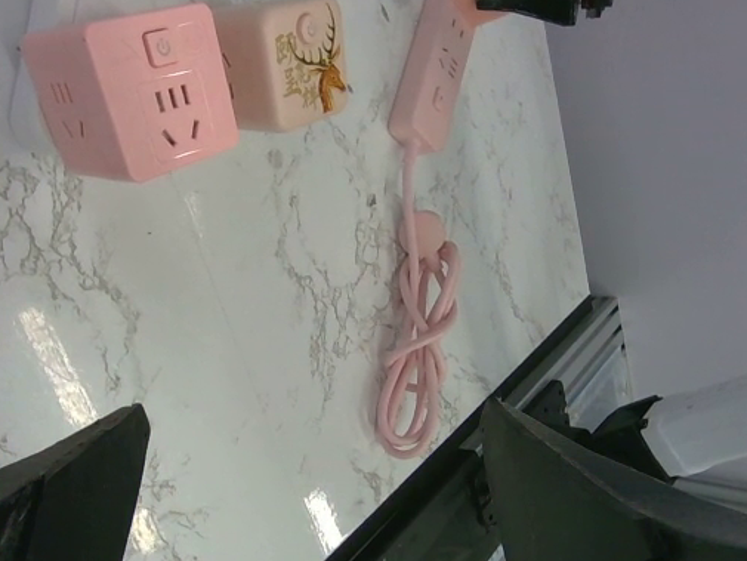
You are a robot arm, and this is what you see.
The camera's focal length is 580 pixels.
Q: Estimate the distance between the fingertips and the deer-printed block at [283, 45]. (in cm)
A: 19.8
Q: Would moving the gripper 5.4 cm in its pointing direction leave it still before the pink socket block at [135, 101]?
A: yes
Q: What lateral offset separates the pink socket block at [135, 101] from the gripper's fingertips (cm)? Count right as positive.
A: -6.9
